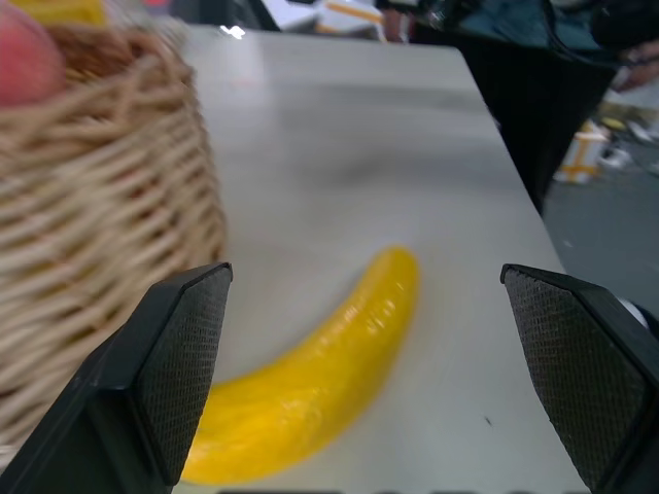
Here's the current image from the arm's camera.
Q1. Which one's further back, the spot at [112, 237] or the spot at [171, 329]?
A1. the spot at [112, 237]

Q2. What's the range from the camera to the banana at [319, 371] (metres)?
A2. 0.143 metres or so.

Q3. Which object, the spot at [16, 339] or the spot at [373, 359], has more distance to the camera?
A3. The spot at [373, 359], I'd say.

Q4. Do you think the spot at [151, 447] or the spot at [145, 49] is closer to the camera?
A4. The spot at [151, 447] is closer.

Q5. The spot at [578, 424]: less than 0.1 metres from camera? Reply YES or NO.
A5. YES

